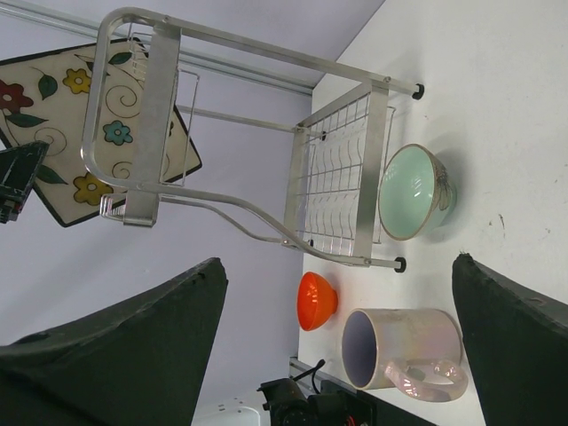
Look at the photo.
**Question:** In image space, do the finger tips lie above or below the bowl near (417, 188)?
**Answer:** below

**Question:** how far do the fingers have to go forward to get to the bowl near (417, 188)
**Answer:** 26.9 centimetres

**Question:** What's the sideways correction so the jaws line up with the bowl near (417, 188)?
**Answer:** right: 10.1 centimetres

